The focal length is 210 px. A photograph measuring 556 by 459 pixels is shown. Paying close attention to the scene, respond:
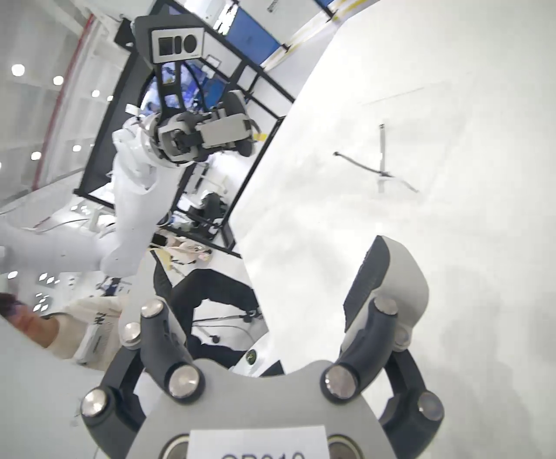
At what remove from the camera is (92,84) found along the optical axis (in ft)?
10.037

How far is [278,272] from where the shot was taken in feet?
1.047

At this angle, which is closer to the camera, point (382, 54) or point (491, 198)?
point (491, 198)

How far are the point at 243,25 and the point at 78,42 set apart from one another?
8.244ft

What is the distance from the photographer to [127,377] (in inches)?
2.66

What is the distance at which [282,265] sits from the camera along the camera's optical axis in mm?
319

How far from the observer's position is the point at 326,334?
215mm

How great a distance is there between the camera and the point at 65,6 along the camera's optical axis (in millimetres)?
2118

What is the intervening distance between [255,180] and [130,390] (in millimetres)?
492

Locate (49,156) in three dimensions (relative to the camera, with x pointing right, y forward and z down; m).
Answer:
(-3.429, 3.062, -0.949)

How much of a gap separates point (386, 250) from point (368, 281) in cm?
1.4

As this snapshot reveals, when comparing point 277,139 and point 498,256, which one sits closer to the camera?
point 498,256

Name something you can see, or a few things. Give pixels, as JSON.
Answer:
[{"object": "crossed ties", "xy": [380, 172]}]

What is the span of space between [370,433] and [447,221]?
0.571 feet

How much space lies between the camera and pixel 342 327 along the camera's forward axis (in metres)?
0.205

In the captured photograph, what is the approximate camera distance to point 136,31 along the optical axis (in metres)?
0.205

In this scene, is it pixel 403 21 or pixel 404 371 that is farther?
pixel 403 21

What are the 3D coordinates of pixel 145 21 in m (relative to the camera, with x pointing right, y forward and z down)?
(-0.127, 0.198, -0.195)
